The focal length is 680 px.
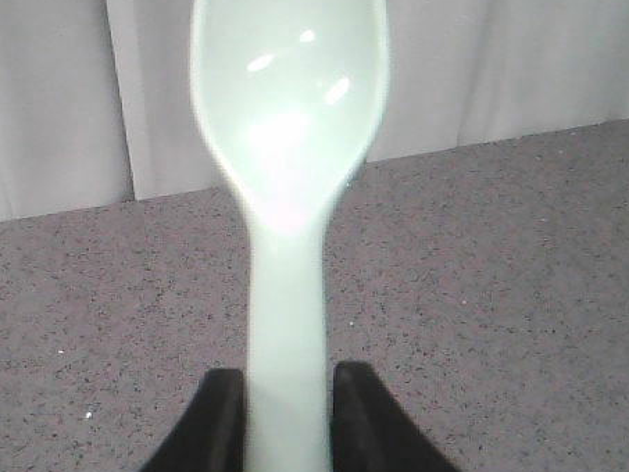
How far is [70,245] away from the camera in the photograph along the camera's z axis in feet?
1.90

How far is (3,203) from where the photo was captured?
1.945 ft

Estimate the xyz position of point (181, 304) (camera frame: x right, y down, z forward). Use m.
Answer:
(-0.104, 0.054, 0.530)

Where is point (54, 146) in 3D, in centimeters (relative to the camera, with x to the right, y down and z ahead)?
(-21.8, -7.5, 57.3)

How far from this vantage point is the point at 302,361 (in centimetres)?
11.3

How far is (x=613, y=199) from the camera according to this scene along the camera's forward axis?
64.7cm

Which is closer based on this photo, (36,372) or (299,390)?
(299,390)

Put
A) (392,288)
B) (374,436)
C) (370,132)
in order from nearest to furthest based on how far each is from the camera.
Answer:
(374,436), (370,132), (392,288)

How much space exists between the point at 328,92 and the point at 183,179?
0.51 meters

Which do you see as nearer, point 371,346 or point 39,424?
point 39,424

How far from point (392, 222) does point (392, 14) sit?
0.18 meters

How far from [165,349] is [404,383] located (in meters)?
0.17

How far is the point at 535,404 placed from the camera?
18.61 inches

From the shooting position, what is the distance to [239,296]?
540 millimetres

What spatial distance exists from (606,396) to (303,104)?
1.374 ft

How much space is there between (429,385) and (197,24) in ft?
1.26

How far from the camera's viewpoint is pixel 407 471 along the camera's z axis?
3.34 inches

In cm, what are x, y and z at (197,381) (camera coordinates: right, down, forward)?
(-8.1, 10.2, 47.6)

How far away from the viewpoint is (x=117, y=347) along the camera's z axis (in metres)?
0.50

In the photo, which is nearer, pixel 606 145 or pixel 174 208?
pixel 174 208

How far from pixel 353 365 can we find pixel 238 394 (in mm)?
23

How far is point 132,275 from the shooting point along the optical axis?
1.813 feet

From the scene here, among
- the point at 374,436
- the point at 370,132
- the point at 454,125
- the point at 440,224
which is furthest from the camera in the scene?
the point at 454,125
